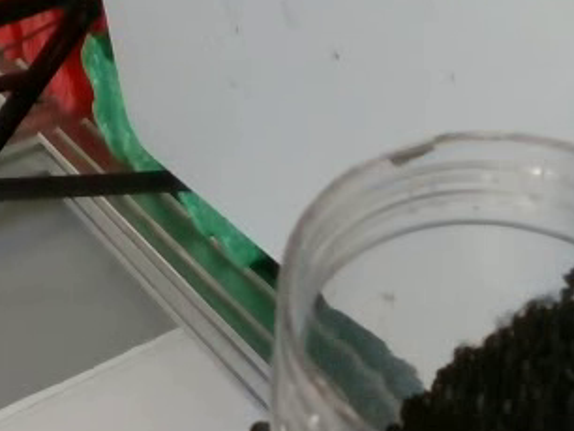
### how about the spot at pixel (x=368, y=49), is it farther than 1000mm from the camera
no

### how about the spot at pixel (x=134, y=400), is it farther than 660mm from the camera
yes

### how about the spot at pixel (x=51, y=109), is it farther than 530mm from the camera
yes

